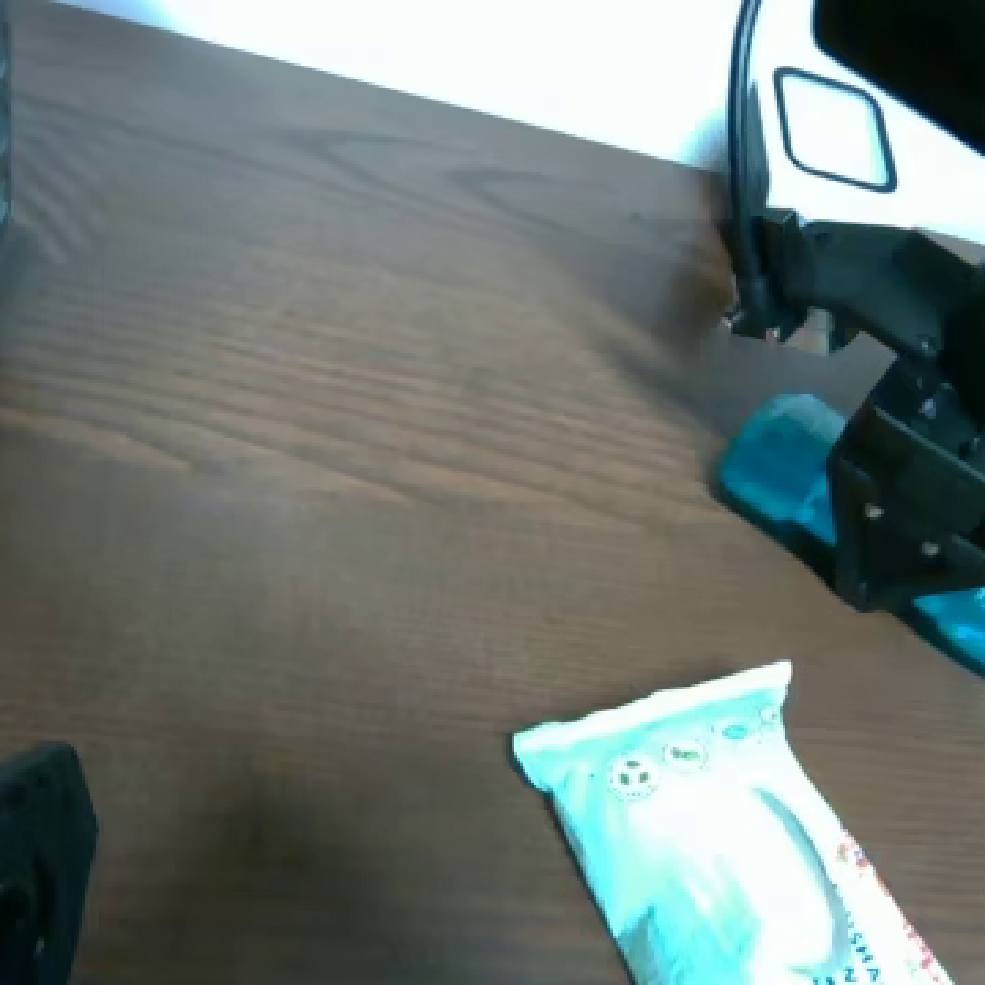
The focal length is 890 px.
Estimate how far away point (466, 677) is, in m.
0.26
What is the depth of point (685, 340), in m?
0.43
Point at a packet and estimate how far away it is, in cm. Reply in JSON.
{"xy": [742, 898], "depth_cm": 20.5}
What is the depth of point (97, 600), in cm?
24.5
